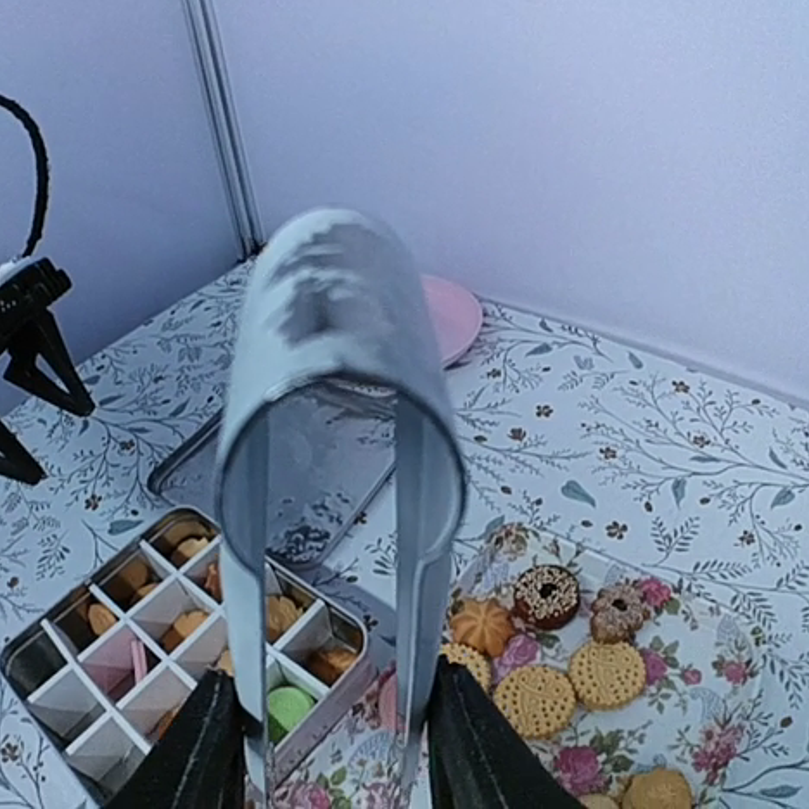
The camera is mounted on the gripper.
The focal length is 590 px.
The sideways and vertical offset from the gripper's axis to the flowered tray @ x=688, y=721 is 0.213 metres right and 0.203 metres down.
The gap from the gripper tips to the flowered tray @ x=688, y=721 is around 0.309 metres.
